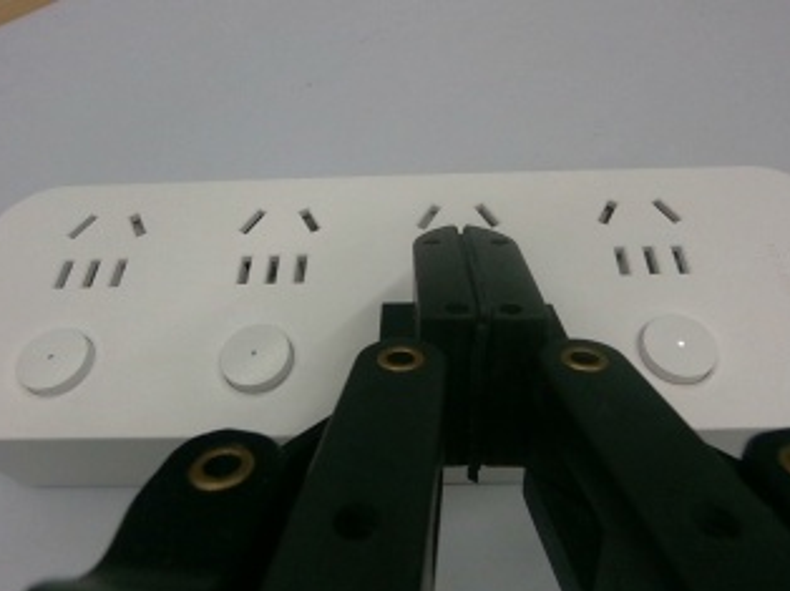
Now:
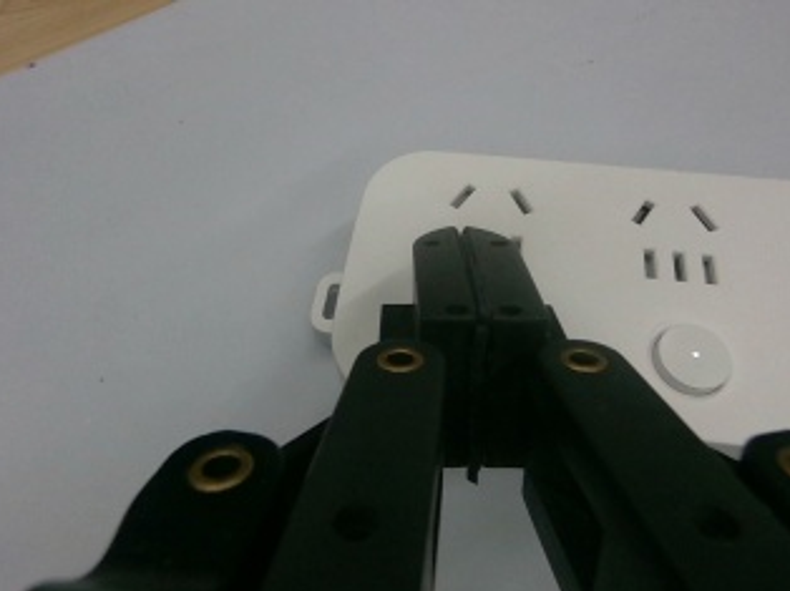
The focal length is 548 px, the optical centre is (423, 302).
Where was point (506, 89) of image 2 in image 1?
[228, 119]
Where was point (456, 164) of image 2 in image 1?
[89, 195]
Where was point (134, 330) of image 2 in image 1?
out of view
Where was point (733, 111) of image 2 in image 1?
[439, 118]
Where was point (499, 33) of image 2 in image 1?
[233, 67]
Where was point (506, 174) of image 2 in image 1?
[135, 200]
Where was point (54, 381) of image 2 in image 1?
out of view
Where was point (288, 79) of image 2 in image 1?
[17, 130]
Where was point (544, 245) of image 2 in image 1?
[151, 263]
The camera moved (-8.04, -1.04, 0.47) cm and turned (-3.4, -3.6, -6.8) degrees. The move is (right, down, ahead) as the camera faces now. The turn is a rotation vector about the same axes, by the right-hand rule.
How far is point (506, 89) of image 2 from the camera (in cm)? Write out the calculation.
Match in image 1: (228, 119)
Lens distortion: small
Corrected for the turn = (228, 119) rotated by (3.4, 3.6, 6.8) degrees = (287, 66)
Parallax in x = 287 - 506 = -219 px
Pixels from centre = 287 - 423 = -136 px
Depth = (focal length * move right - pixels from centre * move ahead) / parallax = (548 * (-8.04) - (-136) * 0.47) / (-219) = (-4405.92 - (-63.92)) / (-219) = -4342 / (-219) = 19.8 cm
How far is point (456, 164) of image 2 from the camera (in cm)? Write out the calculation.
Match in image 1: (89, 195)
Lens distortion: small
Corrected for the turn = (89, 195) rotated by (3.4, 3.6, 6.8) degrees = (146, 129)
Parallax in x = 146 - 456 = -310 px
Pixels from centre = 146 - 423 = -277 px
Depth = (focal length * move right - pixels from centre * move ahead) / parallax = (548 * (-8.04) - (-277) * 0.47) / (-310) = (-4405.92 - (-130.19)) / (-310) = -4275.73 / (-310) = 13.8 cm
